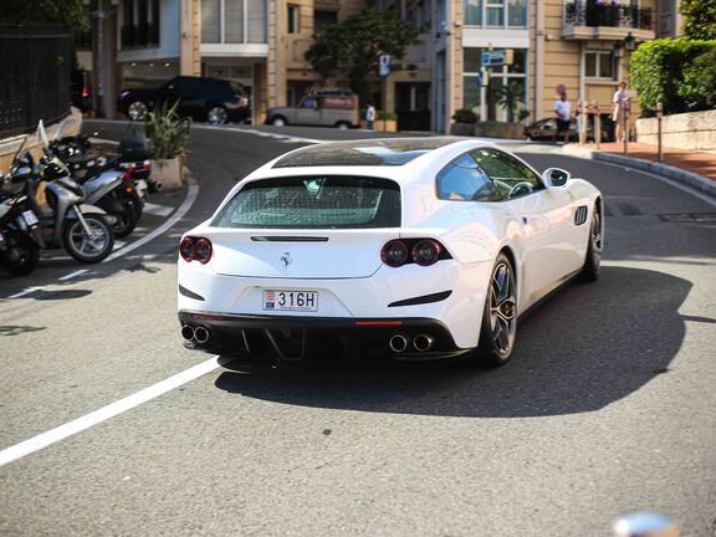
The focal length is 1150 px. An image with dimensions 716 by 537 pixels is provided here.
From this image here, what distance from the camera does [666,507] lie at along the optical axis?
4.37 m

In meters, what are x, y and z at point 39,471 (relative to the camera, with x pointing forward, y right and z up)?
(5.08, -1.41, -0.90)

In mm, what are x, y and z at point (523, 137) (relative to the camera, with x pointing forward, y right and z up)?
(46493, 6724, 5313)

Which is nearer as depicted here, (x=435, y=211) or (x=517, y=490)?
(x=517, y=490)

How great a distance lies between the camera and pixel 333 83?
56.1 meters

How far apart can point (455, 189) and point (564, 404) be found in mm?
1620

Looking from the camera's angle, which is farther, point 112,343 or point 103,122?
point 103,122

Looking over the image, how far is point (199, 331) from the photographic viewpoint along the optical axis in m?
6.50

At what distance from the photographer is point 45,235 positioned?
40.7ft

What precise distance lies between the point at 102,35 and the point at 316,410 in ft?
181

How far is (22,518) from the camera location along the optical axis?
4.47 meters

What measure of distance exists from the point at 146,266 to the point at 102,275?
0.50 m

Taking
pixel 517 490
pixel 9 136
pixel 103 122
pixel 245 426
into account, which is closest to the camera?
pixel 517 490

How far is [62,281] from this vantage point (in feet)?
36.9

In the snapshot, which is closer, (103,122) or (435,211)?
(435,211)

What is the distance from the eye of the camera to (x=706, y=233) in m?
13.2

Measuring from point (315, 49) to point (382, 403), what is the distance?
49380 millimetres

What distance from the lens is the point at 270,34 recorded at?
5410 centimetres

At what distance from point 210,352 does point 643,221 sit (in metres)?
8.91

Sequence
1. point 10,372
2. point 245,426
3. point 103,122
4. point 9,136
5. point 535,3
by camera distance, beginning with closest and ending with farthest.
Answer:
point 245,426 → point 10,372 → point 9,136 → point 103,122 → point 535,3

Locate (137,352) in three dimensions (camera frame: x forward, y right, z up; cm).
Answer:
(760, -146, -56)

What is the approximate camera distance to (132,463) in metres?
5.16

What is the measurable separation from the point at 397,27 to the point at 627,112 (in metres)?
25.4
